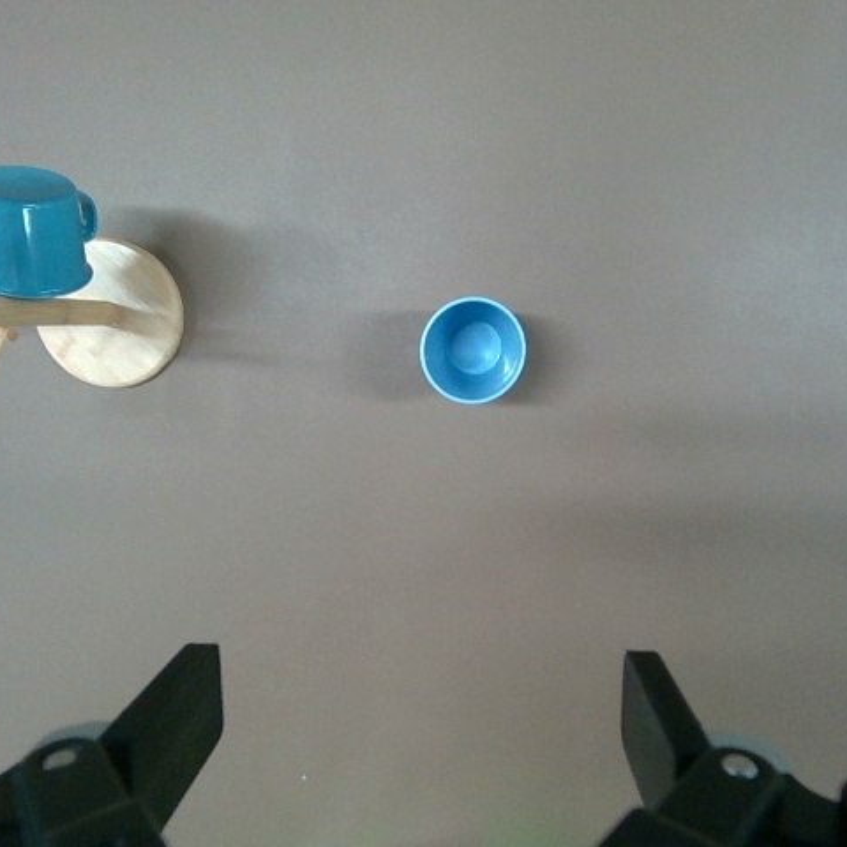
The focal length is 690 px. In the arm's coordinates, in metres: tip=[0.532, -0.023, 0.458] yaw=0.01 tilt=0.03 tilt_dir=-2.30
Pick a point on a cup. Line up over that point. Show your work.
Cup: at (30, 219)
Spot straight below the gripper: (465, 444)
Gap right in the image ≈ -0.272 m
Gap up in the image ≈ 0.173 m
Image right, in the arm's axes = (cos(yaw), sin(yaw)) = (cos(0.01), sin(0.01)) = (1.000, 0.010)
Image up, in the arm's axes = (-sin(yaw), cos(yaw)) = (-0.010, 1.000)
Move = gap right · image right + gap up · image up = -0.272 · (1.000, 0.010) + 0.173 · (-0.010, 1.000) = (-0.274, 0.170) m
New position = tip + move = (0.532, -0.023) + (-0.274, 0.170) = (0.258, 0.147) m
Length of the move = √((-0.274)² + 0.170²) = 0.322 m
Lined up before moving (within 0.02 m)? 0.322 ≥ 0.02, so no
